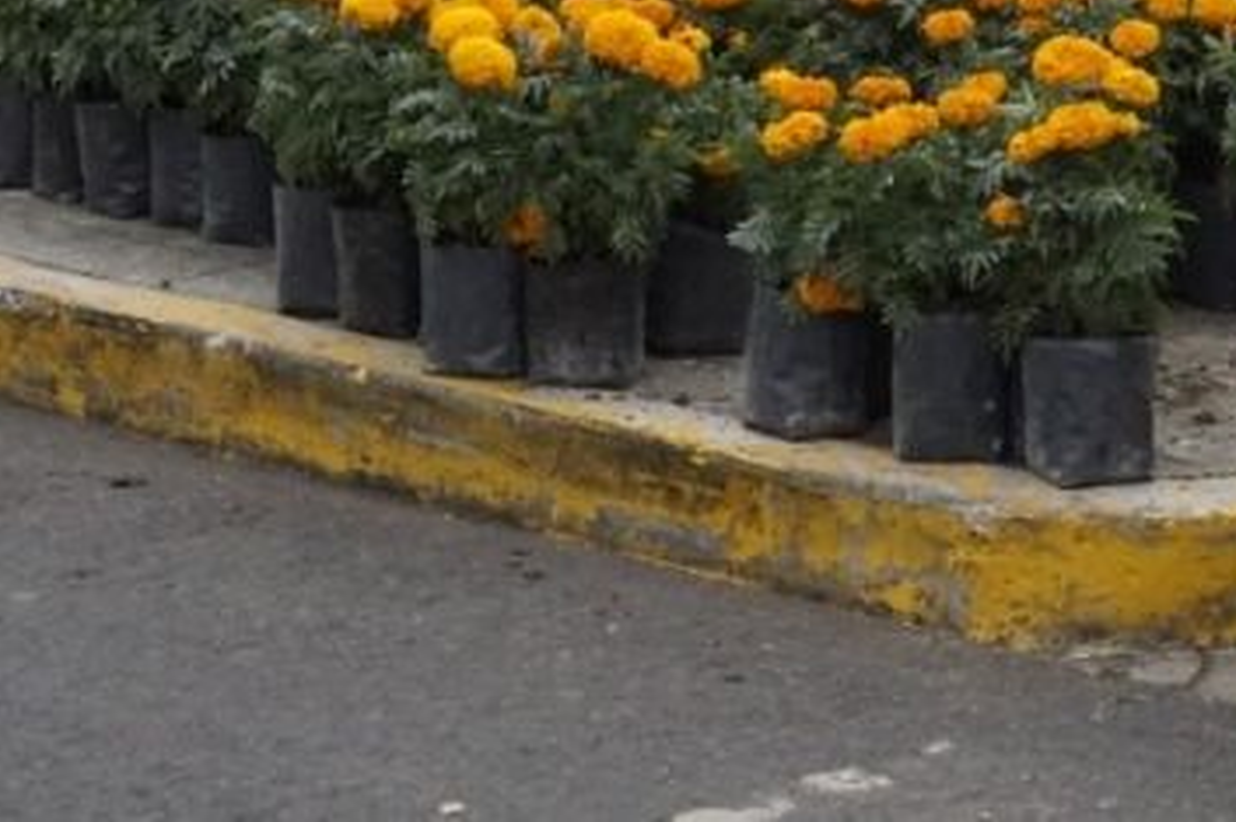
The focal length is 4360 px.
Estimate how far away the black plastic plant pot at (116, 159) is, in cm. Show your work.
Edges: (110, 100), (118, 219)
Physical span ≈ 19.0 cm
Span in the image = √((118 − 110)² + (219 − 100)²) = 119 px
Distance from the camera = focal length × physical span ÷ span in the image = 4360 × 19.0 ÷ 119 = 696.1 cm
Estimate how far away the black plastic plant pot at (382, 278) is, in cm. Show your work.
Edges: (375, 201), (382, 338)
Physical span ≈ 19.2 cm
Span in the image = √((382 − 375)² + (338 − 201)²) = 137 px
Distance from the camera = focal length × physical span ÷ span in the image = 4360 × 19.2 ÷ 137 = 611.0 cm
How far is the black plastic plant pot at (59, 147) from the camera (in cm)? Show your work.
Edges: (59, 95), (55, 201)
Physical span ≈ 17.3 cm
Span in the image = √((59 − 55)² + (201 − 95)²) = 106 px
Distance from the camera = focal length × physical span ÷ span in the image = 4360 × 17.3 ÷ 106 = 711.6 cm
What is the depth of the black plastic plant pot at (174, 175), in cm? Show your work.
Edges: (176, 110), (175, 228)
Physical span ≈ 18.6 cm
Span in the image = √((176 − 175)² + (228 − 110)²) = 118 px
Distance from the camera = focal length × physical span ÷ span in the image = 4360 × 18.6 ÷ 118 = 687.3 cm
